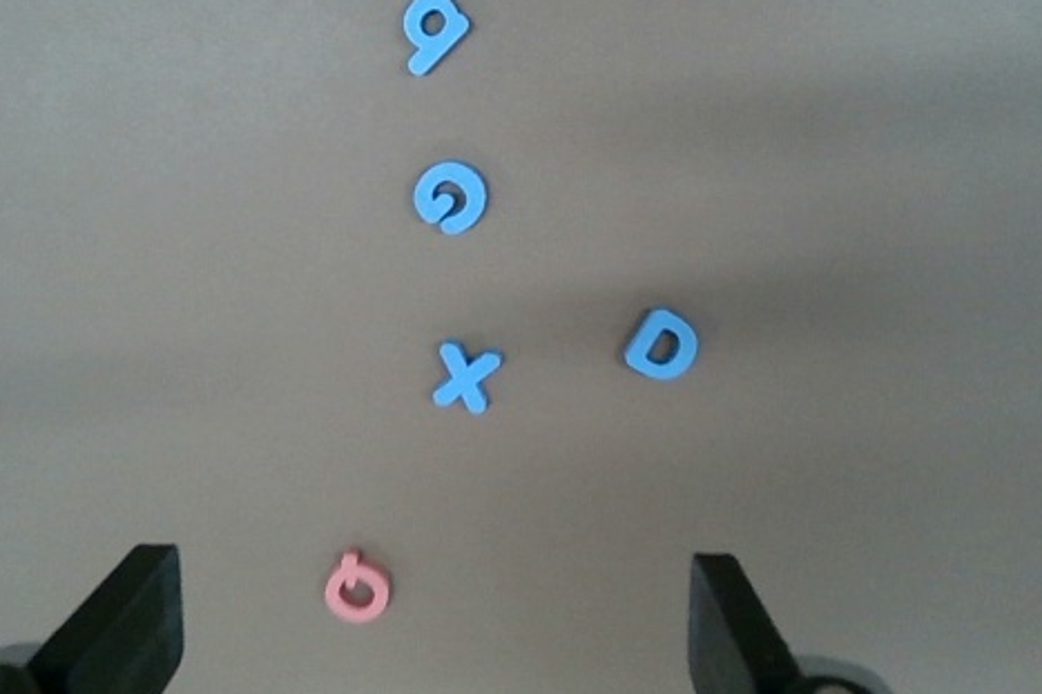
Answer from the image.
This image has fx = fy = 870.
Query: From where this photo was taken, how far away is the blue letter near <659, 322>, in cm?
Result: Roughly 40.7 cm.
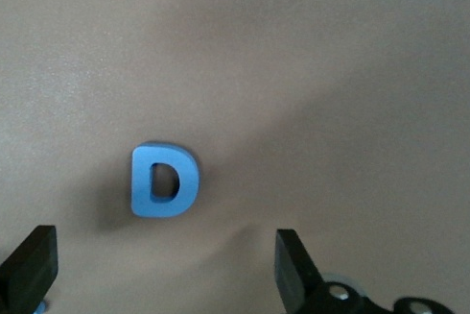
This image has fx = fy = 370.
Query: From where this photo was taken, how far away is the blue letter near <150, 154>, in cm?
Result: Roughly 15.8 cm.
